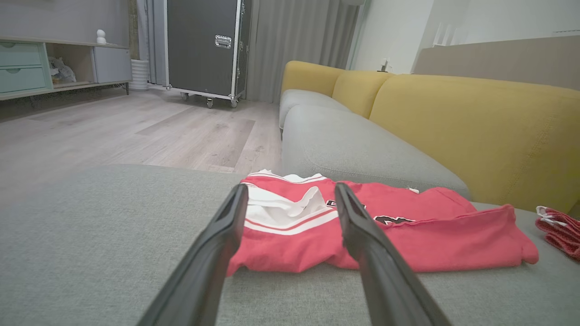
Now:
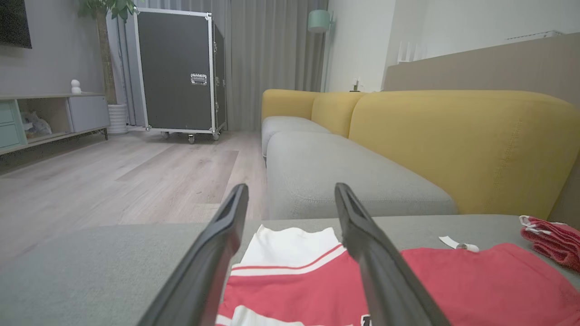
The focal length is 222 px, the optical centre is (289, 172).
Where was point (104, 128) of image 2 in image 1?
[126, 83]
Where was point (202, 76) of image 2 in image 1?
[227, 38]
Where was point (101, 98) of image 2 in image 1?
[124, 52]
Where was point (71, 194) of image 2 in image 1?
[93, 141]
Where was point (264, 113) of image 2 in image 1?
[284, 85]
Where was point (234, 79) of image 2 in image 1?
[258, 47]
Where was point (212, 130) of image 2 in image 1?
[231, 97]
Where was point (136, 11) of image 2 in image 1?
out of view
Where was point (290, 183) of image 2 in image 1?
[308, 152]
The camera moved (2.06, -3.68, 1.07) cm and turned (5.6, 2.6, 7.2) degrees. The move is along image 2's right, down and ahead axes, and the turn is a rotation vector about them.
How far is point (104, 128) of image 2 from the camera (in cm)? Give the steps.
Same point in image 1: (126, 83)
Lens distortion: small
Without the rotation = (126, 83) rotated by (-5.6, -2.6, -7.2) degrees = (106, 126)
Parallax in x = 106 - 104 = 2 px, too small to triangulate
Depth by eye ≈ 239.7 cm
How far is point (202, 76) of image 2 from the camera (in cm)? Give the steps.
Same point in image 1: (227, 38)
Lens distortion: small
Without the rotation = (227, 38) rotated by (-5.6, -2.6, -7.2) degrees = (205, 73)
Parallax in x = 205 - 202 = 3 px, too small to triangulate
Depth by eye ≈ 229.5 cm
